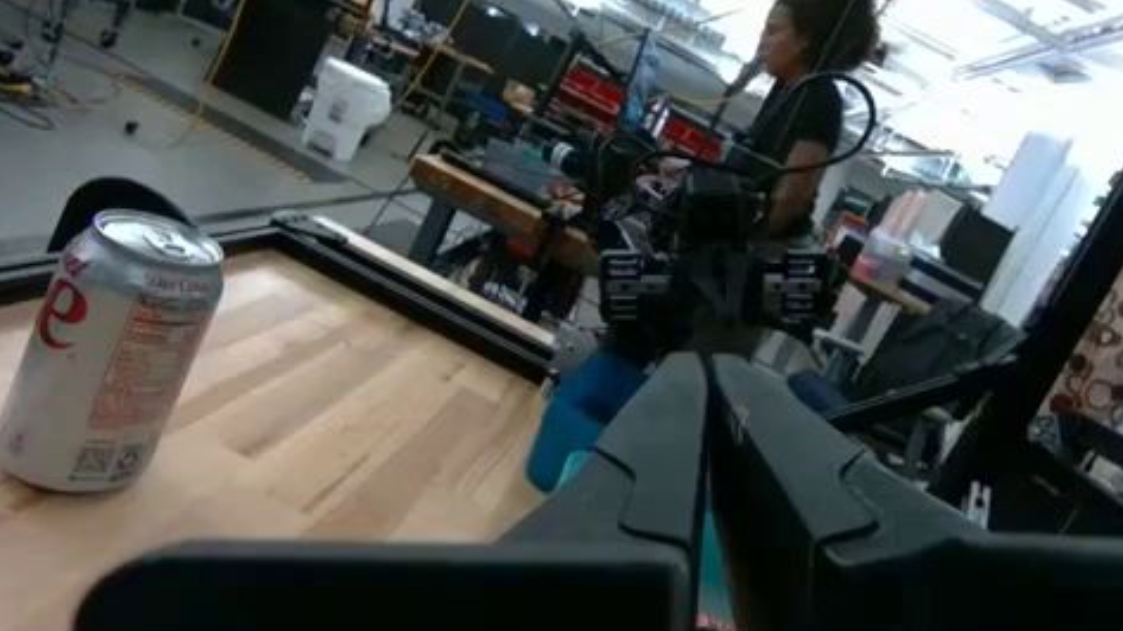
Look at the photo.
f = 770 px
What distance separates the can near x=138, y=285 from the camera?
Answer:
33.1 cm
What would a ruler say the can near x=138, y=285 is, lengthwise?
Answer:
13.0 cm
